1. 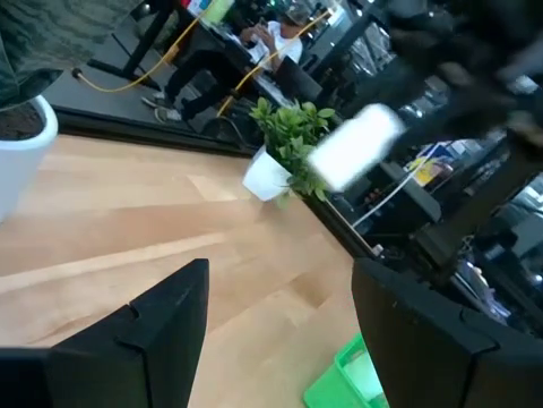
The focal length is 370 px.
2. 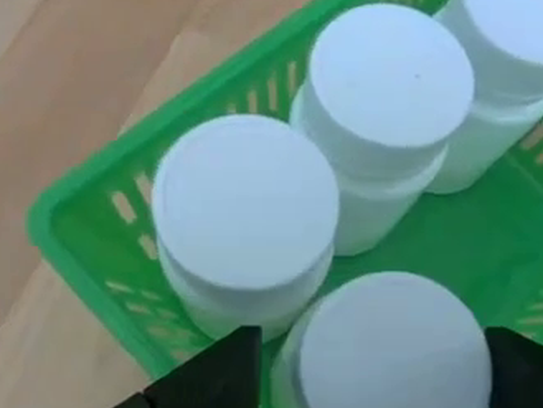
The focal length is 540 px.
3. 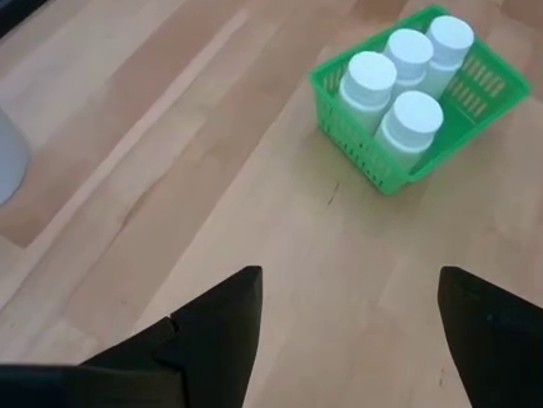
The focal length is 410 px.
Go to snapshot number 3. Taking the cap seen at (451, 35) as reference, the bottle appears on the left side in the photo.
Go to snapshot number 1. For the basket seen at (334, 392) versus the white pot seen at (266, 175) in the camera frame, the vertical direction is down.
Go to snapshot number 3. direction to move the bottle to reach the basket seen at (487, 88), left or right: right
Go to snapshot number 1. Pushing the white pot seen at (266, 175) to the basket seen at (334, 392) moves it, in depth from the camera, closer
